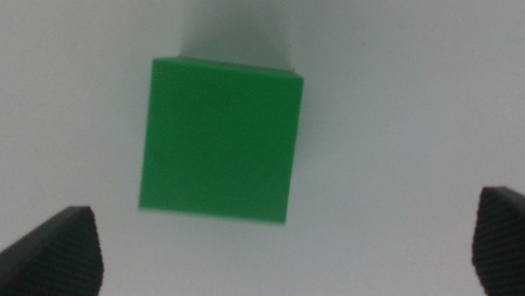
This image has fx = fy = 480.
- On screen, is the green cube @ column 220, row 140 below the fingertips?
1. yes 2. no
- 2
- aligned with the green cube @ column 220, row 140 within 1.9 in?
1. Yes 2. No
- 1
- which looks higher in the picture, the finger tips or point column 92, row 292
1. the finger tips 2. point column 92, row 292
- 1
